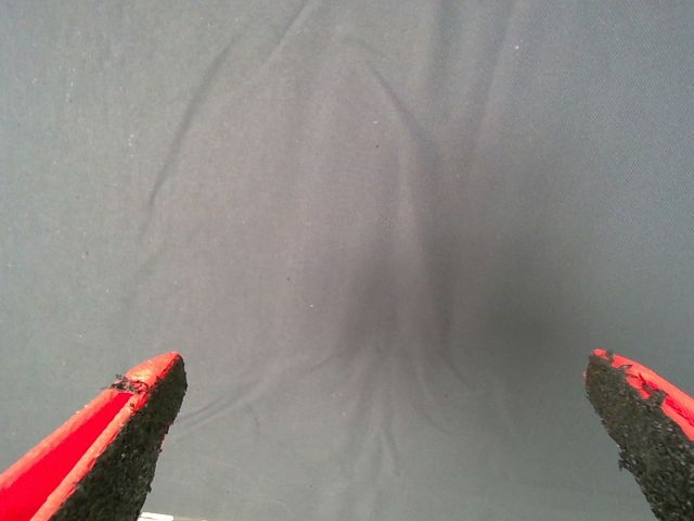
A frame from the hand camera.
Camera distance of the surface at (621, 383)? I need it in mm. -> 85 millimeters
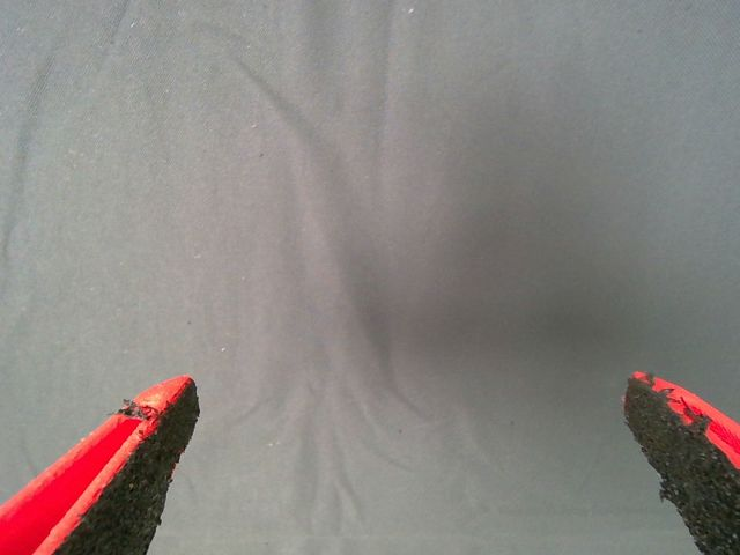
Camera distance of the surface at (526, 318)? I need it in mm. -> 226 millimeters
